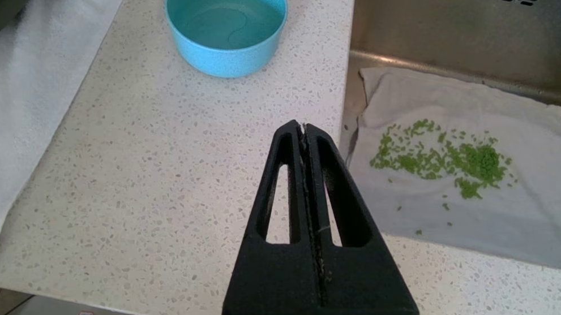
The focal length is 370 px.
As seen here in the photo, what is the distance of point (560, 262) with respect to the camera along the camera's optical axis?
576mm

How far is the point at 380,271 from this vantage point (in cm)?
7.4

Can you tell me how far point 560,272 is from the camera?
1.032 feet

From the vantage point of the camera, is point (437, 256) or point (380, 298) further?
point (437, 256)

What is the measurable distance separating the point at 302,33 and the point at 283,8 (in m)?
0.058

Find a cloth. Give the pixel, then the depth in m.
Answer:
[470, 172], 0.598 m

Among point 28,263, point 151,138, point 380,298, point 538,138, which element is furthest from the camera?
point 538,138

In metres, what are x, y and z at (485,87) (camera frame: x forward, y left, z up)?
(0.677, -0.373, 0.127)

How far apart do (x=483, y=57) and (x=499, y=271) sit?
0.463 metres

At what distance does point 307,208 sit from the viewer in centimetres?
9.4

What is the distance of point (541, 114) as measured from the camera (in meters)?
0.674

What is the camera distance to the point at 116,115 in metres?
0.333

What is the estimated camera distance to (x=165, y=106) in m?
0.344

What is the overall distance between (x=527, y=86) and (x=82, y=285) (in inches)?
30.41

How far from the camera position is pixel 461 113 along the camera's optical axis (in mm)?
641

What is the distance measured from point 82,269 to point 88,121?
13.1 centimetres

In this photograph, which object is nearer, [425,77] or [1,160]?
[1,160]

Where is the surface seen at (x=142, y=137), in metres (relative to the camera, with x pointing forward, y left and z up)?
(0.328, 0.125, 0.018)
